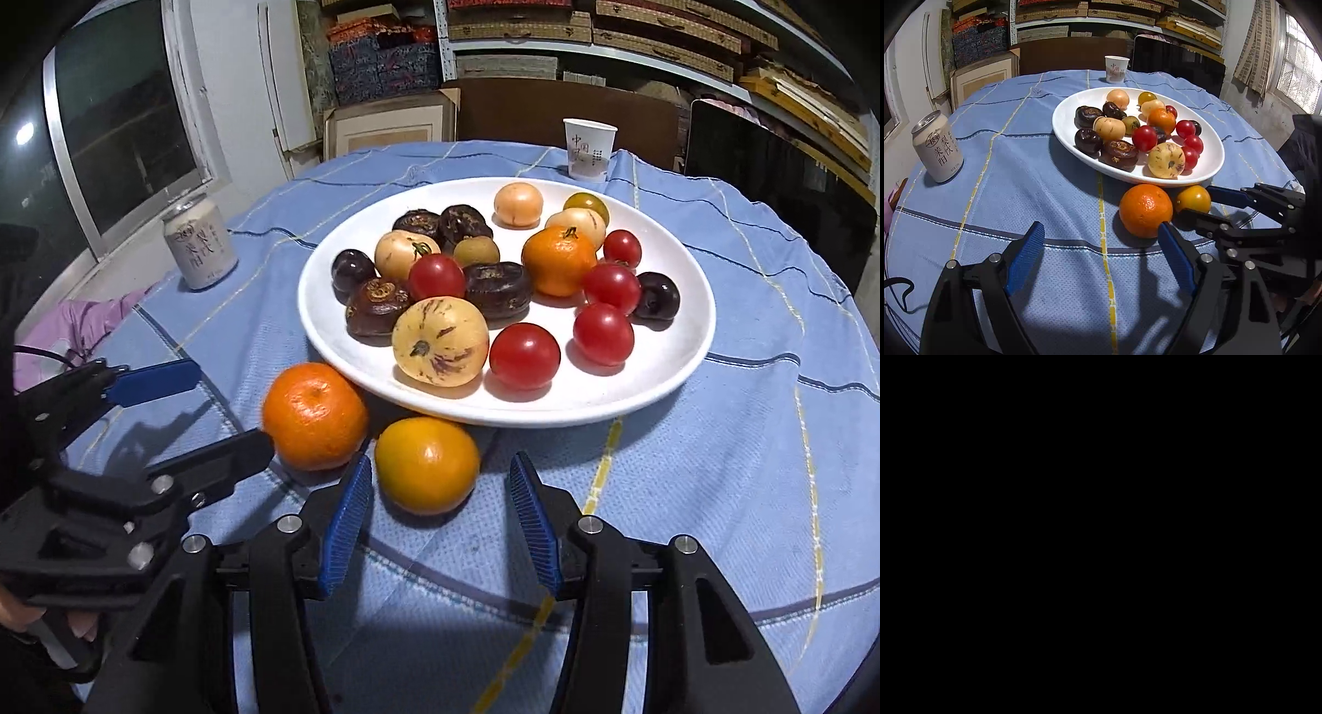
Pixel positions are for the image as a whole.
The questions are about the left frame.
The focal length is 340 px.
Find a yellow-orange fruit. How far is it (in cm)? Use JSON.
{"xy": [427, 464], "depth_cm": 11.0}
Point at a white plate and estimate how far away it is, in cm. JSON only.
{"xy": [682, 351], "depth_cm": 13.4}
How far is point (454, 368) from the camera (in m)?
0.134
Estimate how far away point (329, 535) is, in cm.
7.5
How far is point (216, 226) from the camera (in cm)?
25.5
